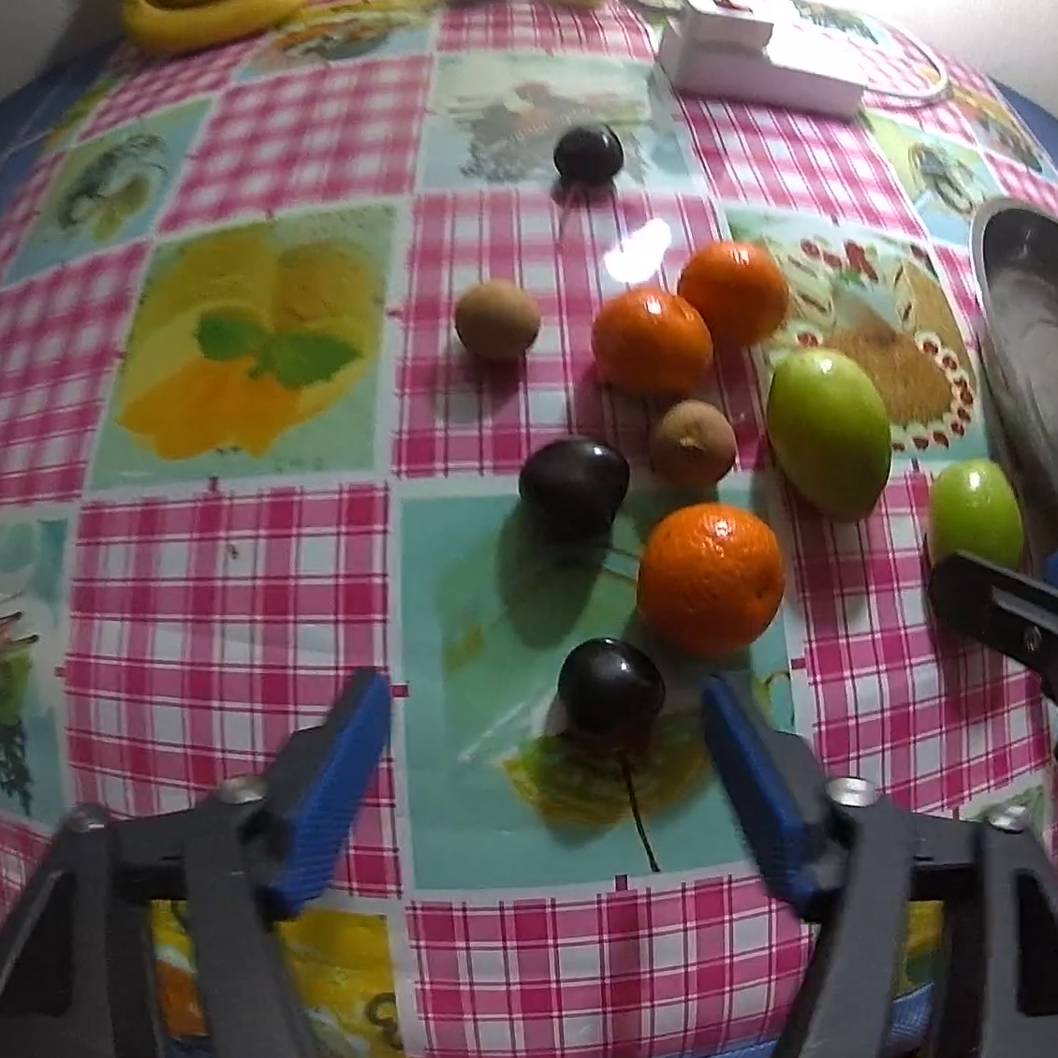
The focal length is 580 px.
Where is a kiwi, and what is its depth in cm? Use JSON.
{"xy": [695, 449], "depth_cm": 15.0}
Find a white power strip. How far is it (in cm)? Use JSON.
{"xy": [726, 43], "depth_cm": 19.7}
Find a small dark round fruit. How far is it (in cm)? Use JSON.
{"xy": [590, 154], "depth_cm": 18.6}
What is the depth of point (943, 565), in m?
0.12
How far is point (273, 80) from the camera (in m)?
0.22
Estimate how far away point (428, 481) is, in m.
0.17
